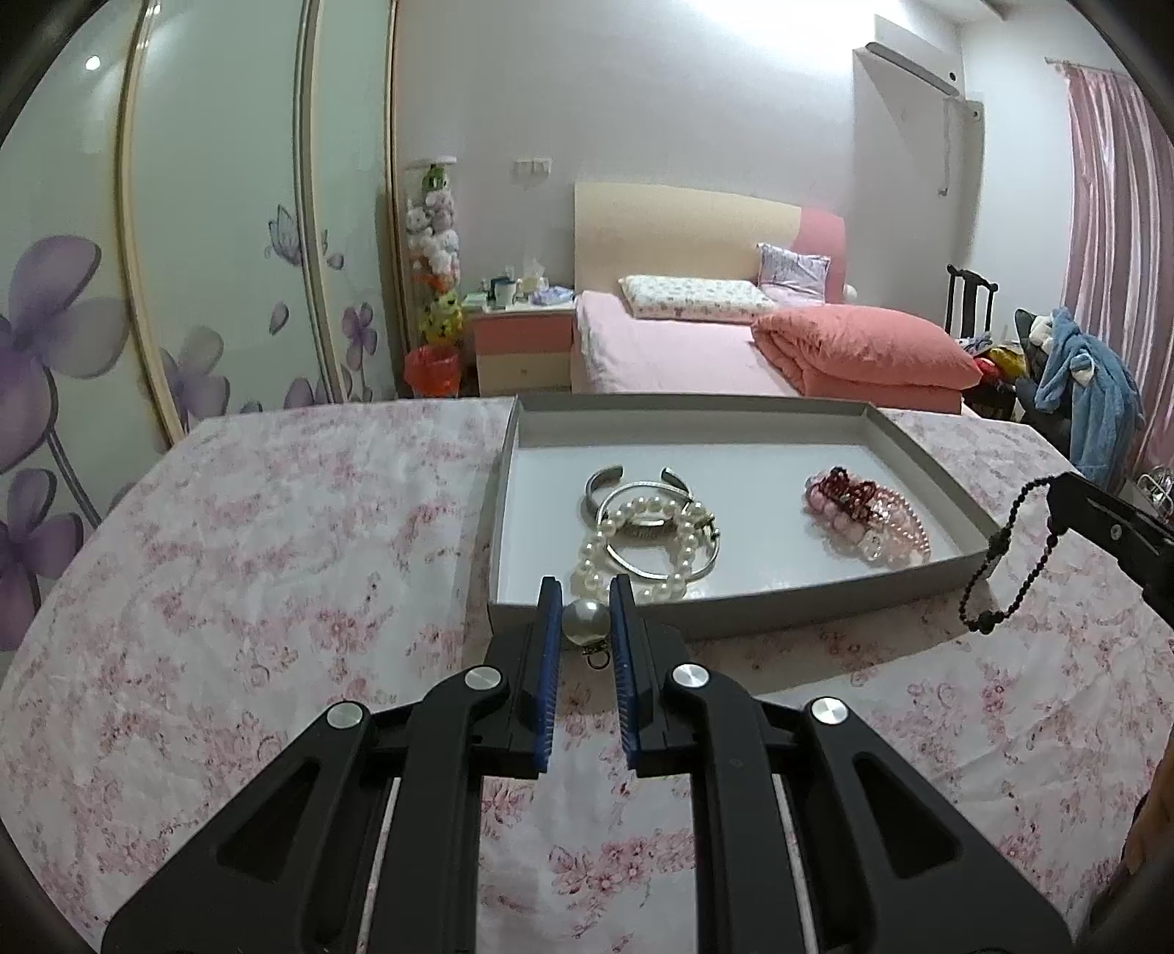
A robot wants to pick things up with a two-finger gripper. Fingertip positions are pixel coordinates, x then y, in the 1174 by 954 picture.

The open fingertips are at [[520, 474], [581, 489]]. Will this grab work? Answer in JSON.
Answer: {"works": false, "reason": "finger_hits_object"}

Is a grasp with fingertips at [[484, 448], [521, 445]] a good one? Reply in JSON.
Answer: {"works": false, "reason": "off_balance"}

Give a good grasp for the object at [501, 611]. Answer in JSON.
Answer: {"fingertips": [[480, 530], [526, 526]]}

